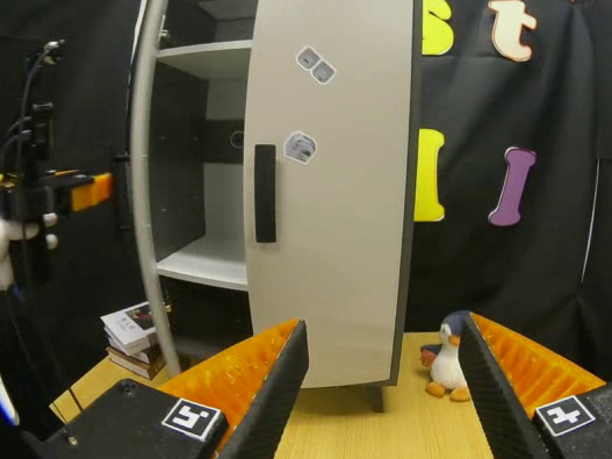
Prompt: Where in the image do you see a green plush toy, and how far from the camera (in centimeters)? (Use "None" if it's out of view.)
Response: None

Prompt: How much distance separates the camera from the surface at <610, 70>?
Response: Approximately 78 cm.

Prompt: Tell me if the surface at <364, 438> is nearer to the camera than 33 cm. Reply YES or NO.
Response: NO

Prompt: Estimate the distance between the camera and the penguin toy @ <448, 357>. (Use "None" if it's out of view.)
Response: That's 67 cm.

